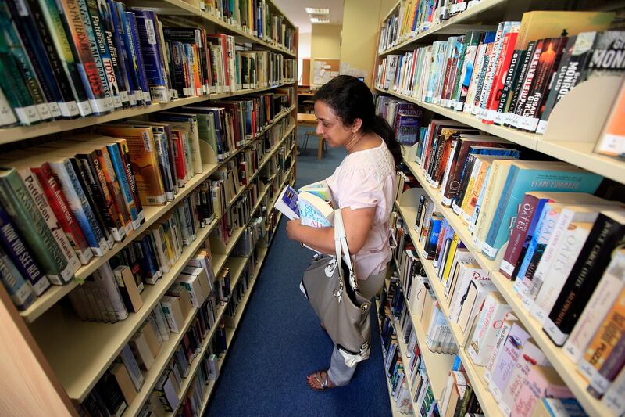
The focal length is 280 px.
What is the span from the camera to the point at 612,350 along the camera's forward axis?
46 centimetres

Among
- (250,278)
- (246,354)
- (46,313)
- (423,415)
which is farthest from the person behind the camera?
(250,278)

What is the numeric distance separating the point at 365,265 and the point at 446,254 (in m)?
0.41

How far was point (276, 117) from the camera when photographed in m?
3.21

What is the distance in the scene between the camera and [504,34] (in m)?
0.85

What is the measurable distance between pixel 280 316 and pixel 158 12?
214 centimetres

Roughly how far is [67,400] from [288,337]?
1.59 metres

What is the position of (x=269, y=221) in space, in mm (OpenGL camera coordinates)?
(-503, -145, -3195)

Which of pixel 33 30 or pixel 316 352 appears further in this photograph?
pixel 316 352

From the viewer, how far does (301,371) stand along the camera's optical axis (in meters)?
1.89

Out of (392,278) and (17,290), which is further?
(392,278)

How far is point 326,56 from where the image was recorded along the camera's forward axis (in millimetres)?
11539

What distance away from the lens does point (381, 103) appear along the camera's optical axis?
116 inches

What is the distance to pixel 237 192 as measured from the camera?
80.0 inches

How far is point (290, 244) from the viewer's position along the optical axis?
330 centimetres

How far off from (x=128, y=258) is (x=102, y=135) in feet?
1.45

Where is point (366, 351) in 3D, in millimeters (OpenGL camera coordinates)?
(262, -700, -1349)

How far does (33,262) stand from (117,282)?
33 centimetres

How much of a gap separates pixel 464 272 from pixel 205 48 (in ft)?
5.15

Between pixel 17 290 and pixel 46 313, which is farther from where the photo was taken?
pixel 46 313

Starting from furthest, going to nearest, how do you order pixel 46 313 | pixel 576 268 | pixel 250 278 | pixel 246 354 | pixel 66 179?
pixel 250 278 > pixel 246 354 > pixel 46 313 > pixel 66 179 > pixel 576 268

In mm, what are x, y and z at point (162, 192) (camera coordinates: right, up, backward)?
(-596, 62, -1092)

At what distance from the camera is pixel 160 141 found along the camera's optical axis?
42.2 inches
